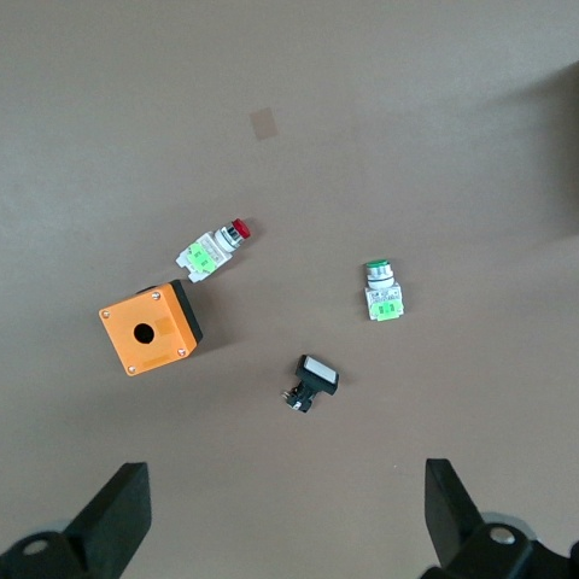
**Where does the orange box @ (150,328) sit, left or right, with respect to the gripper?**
Left.

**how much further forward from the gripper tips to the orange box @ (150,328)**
318 millimeters.

